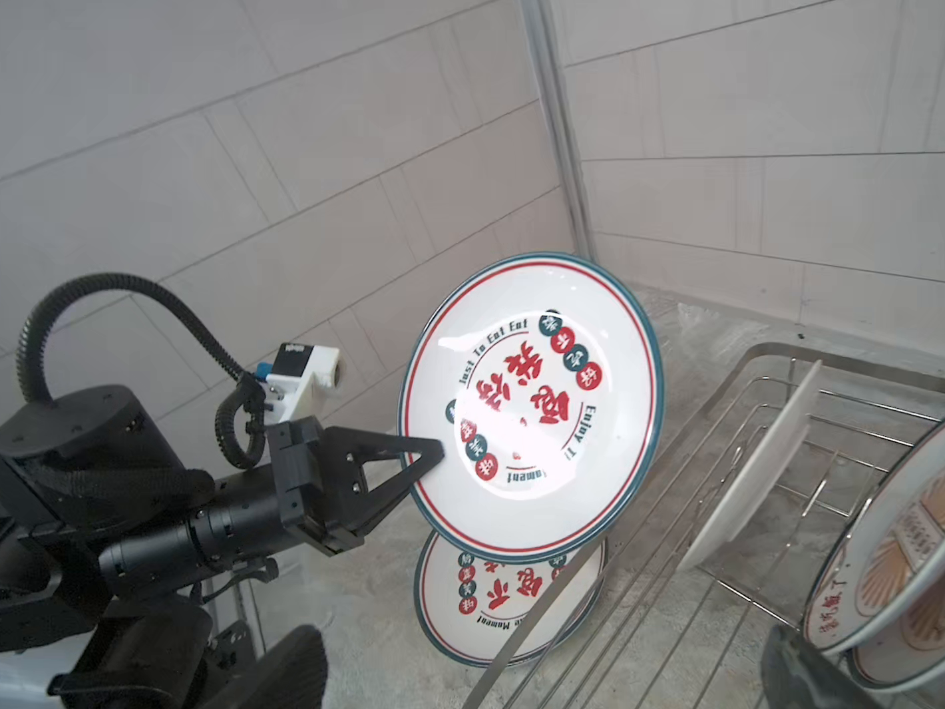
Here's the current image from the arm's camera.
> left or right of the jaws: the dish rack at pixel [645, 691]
With the gripper as reference, the dish rack sits to the right.
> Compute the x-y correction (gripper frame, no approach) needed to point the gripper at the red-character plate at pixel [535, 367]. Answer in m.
The in-plane displacement from the gripper axis to the red-character plate at pixel [535, 367] amounts to 0.006 m right and 0.041 m down.
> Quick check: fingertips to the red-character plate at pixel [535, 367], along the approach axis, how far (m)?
Measured along the approach axis, the fingertips are short of the red-character plate at pixel [535, 367] by 0.235 m.
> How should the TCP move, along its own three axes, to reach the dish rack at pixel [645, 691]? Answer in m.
In the end effector's own frame, reaching the dish rack at pixel [645, 691] takes a move of 0.091 m right, 0.255 m down and 0.149 m forward.
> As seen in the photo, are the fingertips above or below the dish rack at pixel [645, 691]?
The fingertips appear above the dish rack at pixel [645, 691] in the photo.
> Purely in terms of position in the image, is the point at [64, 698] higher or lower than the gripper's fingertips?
The point at [64, 698] is lower in the image.
